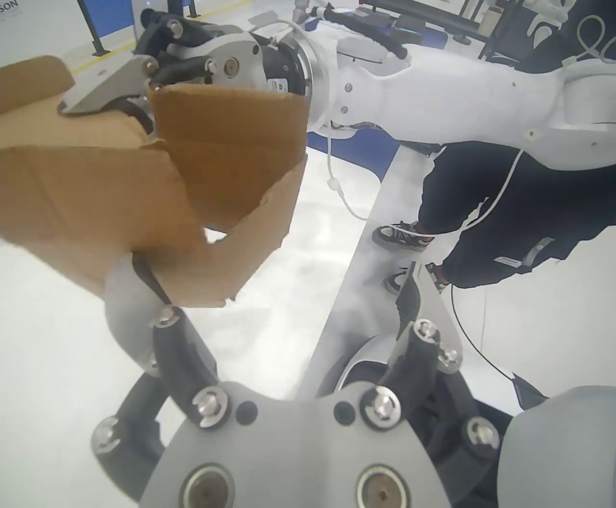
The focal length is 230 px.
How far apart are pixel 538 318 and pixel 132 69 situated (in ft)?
5.700

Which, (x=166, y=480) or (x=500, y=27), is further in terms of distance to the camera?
(x=500, y=27)

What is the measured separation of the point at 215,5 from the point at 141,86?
15.151 feet

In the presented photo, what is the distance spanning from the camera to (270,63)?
0.537 ft

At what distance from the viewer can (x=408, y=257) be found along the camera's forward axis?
1.296m

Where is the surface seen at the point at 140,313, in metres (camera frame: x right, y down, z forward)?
(-0.056, 0.021, 0.080)

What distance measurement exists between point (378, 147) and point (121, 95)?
58.9cm

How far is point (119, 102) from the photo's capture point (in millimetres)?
114

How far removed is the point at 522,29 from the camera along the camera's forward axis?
1729 millimetres

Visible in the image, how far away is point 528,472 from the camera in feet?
0.787

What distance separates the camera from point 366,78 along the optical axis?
211 mm

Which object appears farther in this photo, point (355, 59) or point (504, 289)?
point (504, 289)

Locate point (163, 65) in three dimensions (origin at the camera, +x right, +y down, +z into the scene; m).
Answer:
(-0.076, -0.107, 0.122)

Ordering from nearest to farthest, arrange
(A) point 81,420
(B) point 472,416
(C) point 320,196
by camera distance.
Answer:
(B) point 472,416
(A) point 81,420
(C) point 320,196

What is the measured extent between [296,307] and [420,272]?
279 mm

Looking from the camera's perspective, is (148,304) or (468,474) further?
(148,304)

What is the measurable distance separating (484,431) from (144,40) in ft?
0.739

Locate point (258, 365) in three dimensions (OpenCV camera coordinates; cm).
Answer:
(-5.8, 15.9, 32.6)

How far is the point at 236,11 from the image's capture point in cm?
300.1

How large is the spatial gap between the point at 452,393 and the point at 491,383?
816 millimetres

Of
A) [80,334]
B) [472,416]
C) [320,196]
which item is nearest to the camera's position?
[472,416]

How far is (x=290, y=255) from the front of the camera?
422 millimetres

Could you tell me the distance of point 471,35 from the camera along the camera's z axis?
1097 millimetres
